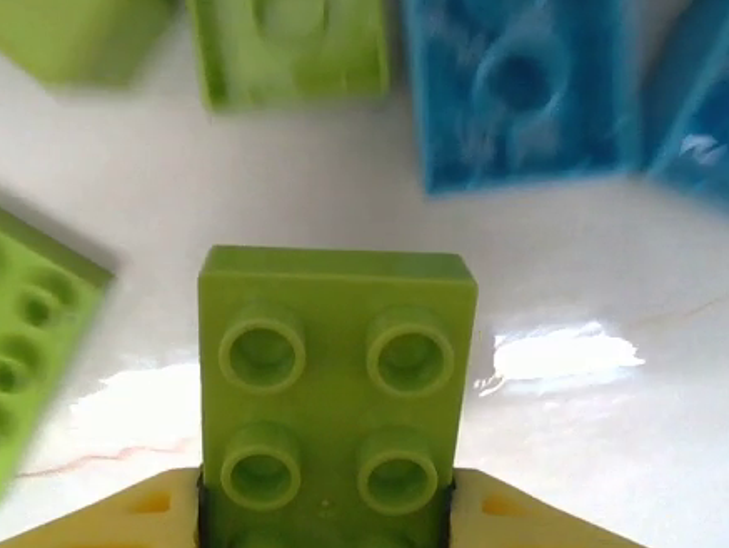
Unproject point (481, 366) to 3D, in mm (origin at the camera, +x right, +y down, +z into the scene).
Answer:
(23, 19, 133)

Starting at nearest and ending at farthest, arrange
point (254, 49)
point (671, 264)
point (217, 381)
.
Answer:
point (217, 381) < point (254, 49) < point (671, 264)

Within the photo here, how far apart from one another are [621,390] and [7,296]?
0.122 meters

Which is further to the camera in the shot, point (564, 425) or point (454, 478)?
point (564, 425)

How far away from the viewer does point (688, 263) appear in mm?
128

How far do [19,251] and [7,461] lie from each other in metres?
0.045

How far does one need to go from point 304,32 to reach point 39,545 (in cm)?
8.3

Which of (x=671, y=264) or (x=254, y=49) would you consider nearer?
(x=254, y=49)

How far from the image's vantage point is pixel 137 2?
0.098 meters

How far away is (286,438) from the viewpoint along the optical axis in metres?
0.077

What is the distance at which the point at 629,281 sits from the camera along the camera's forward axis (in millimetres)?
129

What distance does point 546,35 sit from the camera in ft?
0.324

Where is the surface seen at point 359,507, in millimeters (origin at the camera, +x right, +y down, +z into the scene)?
(-1, 29, 81)

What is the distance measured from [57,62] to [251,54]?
0.031m

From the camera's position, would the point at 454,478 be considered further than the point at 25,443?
No

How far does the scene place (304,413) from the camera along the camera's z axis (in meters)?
0.078

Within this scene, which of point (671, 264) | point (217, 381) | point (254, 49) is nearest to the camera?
point (217, 381)

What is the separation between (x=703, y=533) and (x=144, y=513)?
0.121m

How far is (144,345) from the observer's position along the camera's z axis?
13.2cm

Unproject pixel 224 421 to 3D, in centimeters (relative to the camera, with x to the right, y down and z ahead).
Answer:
(-1.7, 1.8, 7.8)

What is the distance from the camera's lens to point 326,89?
0.109 m

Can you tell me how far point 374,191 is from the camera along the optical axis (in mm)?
125

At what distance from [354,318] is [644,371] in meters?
0.083
